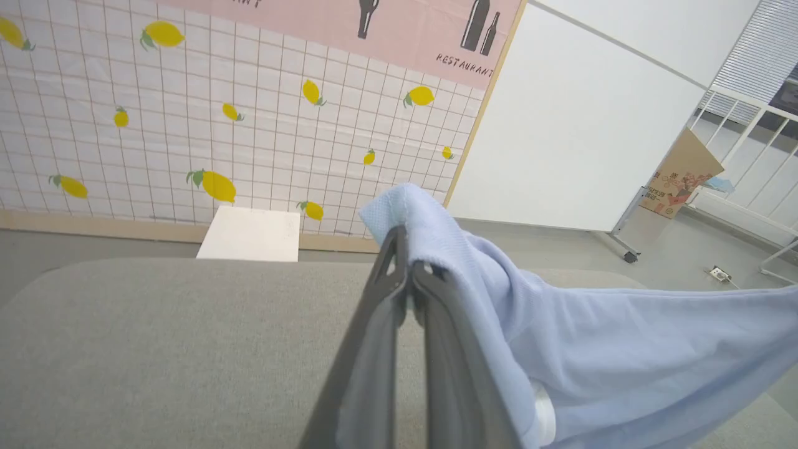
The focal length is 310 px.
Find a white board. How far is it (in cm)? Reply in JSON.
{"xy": [588, 110], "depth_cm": 112.0}
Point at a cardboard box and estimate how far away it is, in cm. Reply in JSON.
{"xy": [691, 166], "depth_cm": 208.8}
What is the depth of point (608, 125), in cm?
118.3
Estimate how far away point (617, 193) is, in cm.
141.7
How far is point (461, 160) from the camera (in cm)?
90.2
